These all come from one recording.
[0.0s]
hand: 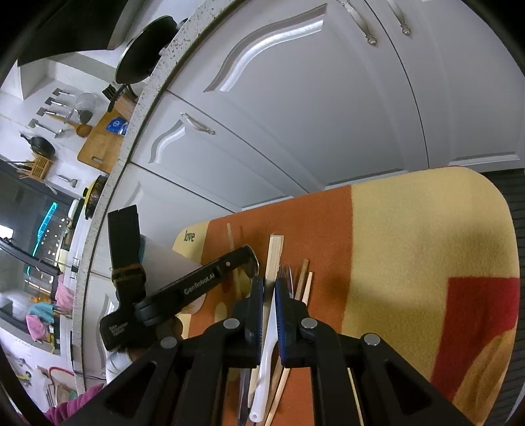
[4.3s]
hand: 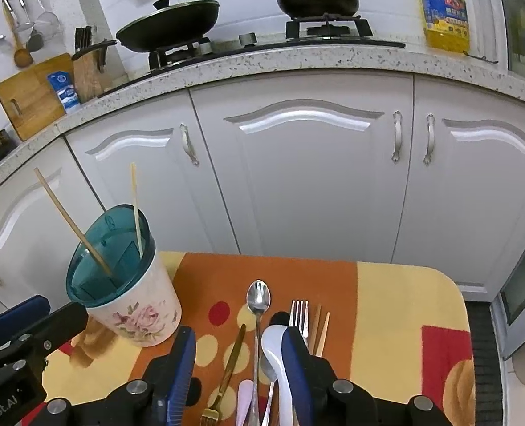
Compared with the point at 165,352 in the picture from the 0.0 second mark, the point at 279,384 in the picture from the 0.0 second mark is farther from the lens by 0.096 metres.
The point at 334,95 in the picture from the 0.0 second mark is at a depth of 0.325 metres.
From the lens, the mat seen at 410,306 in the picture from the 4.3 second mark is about 0.289 metres away.
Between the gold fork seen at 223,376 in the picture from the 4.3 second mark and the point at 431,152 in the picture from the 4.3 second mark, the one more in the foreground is the gold fork seen at 223,376 in the picture from the 4.3 second mark.
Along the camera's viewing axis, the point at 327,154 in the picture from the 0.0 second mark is 0.512 metres out.
